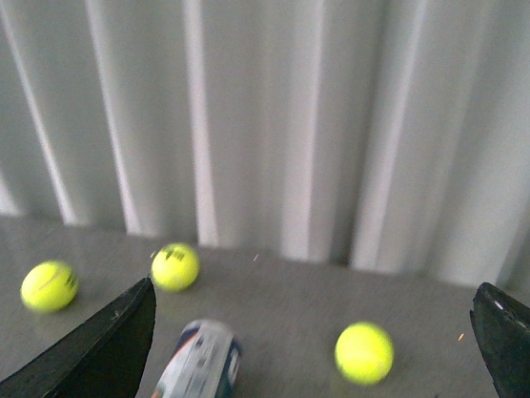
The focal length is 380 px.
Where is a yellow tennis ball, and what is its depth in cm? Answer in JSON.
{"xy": [364, 346], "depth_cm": 43.9}
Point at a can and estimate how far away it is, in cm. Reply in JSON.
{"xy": [191, 397], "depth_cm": 35.8}
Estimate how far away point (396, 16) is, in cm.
47.4
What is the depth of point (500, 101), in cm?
50.1
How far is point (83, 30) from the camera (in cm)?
54.2
